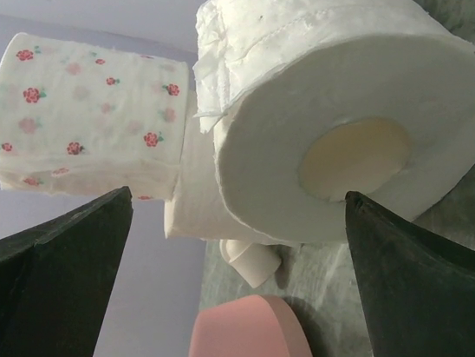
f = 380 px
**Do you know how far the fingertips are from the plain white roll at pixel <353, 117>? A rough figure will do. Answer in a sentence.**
The straight-line distance between the gripper tips and the plain white roll at pixel <353, 117> is 0.06 m.

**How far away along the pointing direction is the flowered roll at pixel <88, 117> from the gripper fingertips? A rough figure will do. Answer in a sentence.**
The axial distance from the jaws to the flowered roll at pixel <88, 117> is 0.08 m.

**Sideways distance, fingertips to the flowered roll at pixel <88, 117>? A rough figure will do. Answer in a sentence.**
The left/right displacement of the flowered roll at pixel <88, 117> relative to the tool tip is 0.09 m left.

